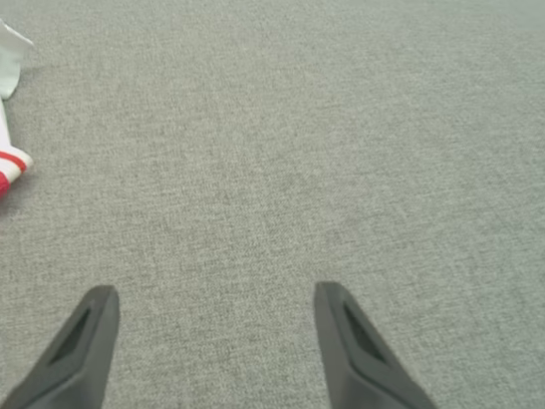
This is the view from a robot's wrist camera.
- closer one? the surface at (x=424, y=54) / the surface at (x=13, y=320)
- the surface at (x=13, y=320)
- Taking the surface at (x=53, y=215) as the closer one, how much farther is the surface at (x=81, y=139)?
- 3.5 cm
- closer to camera: the surface at (x=452, y=153) or the surface at (x=112, y=310)?
- the surface at (x=112, y=310)
- What's the depth of the surface at (x=426, y=134) in this frame?
- 24.1 cm
